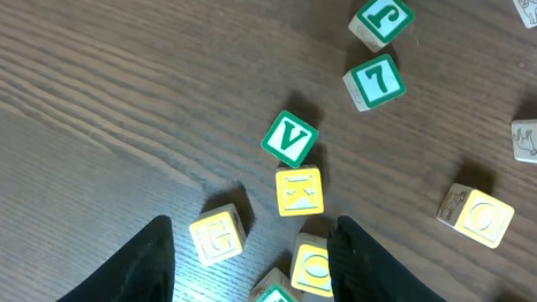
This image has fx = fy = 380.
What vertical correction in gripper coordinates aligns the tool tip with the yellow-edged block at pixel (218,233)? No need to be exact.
down 12 cm

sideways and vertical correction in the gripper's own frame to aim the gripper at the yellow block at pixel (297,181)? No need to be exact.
right 3 cm and down 9 cm

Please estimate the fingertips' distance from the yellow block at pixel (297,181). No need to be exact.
about 16 cm

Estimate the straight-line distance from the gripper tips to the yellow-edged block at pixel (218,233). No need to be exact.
about 17 cm

